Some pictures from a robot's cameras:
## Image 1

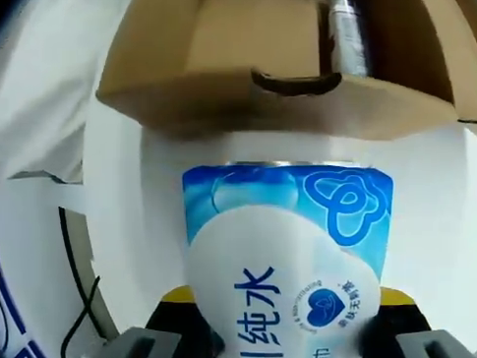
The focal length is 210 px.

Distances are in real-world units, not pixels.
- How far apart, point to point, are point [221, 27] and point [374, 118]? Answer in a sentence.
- It comes to 14.8cm.
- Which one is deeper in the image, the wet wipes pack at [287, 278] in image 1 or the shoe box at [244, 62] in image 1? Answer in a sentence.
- The shoe box is farther.
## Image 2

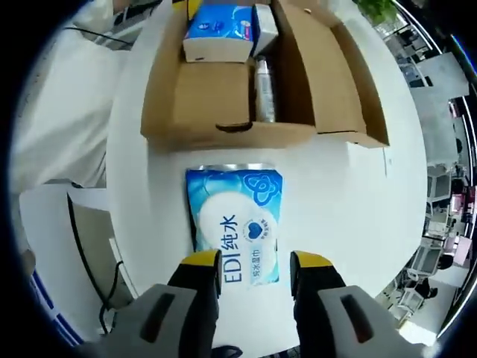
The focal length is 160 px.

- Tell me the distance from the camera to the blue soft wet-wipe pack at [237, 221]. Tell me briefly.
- About 13.9cm.
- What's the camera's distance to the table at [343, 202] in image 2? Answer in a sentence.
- The table at [343, 202] in image 2 sits about 24.5cm away.
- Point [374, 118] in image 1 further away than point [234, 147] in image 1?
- No
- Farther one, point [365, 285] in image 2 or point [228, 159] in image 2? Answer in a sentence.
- Point [365, 285] in image 2 is further.
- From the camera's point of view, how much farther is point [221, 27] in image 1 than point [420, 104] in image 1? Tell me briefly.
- 9.6cm more distance.
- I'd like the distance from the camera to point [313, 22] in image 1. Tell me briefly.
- About 13.8cm.
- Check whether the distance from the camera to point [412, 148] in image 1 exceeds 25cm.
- No
